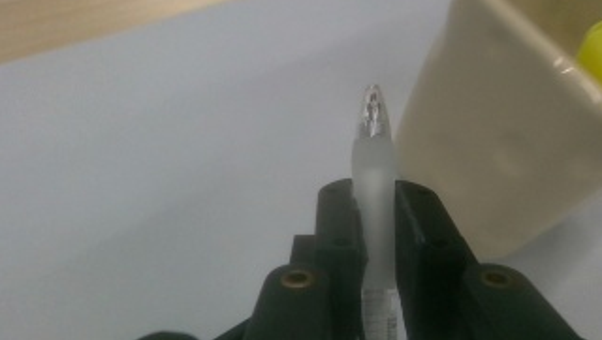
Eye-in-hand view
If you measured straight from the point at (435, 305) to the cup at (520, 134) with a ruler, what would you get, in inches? About 3.0 inches
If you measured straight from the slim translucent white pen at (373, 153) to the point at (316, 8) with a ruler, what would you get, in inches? About 8.4 inches
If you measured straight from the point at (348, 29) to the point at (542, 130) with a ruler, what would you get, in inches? About 7.0 inches
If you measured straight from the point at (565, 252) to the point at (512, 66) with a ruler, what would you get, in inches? About 5.0 inches
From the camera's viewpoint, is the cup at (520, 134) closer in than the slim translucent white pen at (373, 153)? Nope
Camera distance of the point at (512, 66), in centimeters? About 11.8 centimeters
